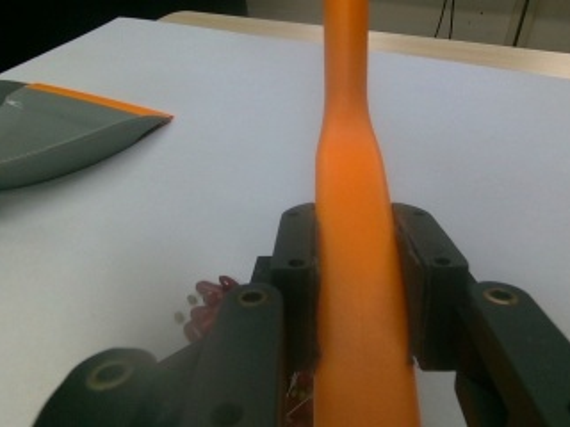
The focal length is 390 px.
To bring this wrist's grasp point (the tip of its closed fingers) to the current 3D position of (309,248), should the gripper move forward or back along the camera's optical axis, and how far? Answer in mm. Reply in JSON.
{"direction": "back", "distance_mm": 28}

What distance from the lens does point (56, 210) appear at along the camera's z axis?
261 mm

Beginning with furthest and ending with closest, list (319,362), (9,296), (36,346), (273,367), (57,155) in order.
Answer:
(57,155) > (9,296) > (36,346) > (319,362) > (273,367)

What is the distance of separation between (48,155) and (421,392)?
0.854 ft

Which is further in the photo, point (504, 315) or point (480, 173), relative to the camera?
point (480, 173)

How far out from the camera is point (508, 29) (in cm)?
117.9

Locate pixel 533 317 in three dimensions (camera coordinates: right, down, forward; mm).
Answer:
(40, 17, 59)

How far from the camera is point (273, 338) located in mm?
59

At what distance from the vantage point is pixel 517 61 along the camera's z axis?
364 millimetres

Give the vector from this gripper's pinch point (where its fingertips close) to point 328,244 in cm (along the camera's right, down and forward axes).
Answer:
(-0.9, 0.1, -2.3)

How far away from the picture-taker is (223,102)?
335 mm

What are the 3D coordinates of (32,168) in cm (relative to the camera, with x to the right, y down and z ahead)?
(-16.3, -3.0, 26.6)

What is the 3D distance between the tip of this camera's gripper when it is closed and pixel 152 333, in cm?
12.0

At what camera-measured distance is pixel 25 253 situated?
9.31 inches

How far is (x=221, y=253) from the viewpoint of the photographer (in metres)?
0.215

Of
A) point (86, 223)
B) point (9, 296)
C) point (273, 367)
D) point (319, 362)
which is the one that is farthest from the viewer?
point (86, 223)

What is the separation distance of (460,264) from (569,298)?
139 millimetres

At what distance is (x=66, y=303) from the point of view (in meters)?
0.206

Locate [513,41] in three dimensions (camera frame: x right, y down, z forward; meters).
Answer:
(0.751, -0.564, 1.198)

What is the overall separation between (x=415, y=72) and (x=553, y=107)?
0.114 m

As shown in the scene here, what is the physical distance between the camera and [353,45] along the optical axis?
3.80 inches

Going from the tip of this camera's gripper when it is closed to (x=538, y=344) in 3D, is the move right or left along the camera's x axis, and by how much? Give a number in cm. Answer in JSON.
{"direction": "right", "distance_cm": 1.8}

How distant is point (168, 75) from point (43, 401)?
0.303m

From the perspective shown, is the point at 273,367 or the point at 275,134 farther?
the point at 275,134

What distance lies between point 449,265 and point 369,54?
0.343 m

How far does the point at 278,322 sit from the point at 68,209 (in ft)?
0.790

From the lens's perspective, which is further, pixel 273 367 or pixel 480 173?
pixel 480 173
